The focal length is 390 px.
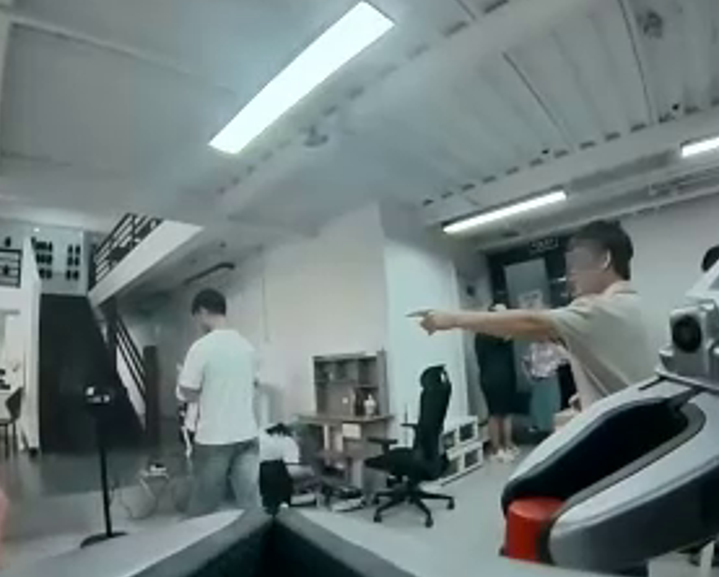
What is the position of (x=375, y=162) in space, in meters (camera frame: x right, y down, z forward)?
(0.149, -1.047, 3.258)

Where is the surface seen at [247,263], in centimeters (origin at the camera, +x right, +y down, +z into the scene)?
(-137.6, -32.0, 475.2)

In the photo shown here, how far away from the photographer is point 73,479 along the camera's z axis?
8.178ft

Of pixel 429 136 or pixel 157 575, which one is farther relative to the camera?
pixel 429 136

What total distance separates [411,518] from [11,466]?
370.8 cm

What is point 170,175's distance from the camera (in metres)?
2.943

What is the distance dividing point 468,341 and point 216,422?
3449 mm

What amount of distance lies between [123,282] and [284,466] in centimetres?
334.8

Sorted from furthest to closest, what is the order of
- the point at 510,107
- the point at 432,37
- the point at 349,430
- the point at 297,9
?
1. the point at 349,430
2. the point at 510,107
3. the point at 432,37
4. the point at 297,9

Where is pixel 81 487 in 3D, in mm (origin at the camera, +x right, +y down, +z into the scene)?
(-2092, 1564, 2324)

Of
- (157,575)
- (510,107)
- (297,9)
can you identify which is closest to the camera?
(157,575)

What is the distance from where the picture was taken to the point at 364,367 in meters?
3.758

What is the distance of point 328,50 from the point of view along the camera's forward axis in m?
1.482

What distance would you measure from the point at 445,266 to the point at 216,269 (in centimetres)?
282.4

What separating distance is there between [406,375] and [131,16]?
3482 mm

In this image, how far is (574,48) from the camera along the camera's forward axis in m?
2.082

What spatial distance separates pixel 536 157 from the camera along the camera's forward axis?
133.27 inches

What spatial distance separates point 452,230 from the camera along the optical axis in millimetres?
3736

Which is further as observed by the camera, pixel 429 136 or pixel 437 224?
pixel 437 224

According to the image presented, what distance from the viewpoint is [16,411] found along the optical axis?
302.2 centimetres

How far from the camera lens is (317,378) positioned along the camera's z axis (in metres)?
4.035

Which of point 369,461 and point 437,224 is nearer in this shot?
point 369,461

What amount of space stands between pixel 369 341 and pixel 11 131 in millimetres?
3432
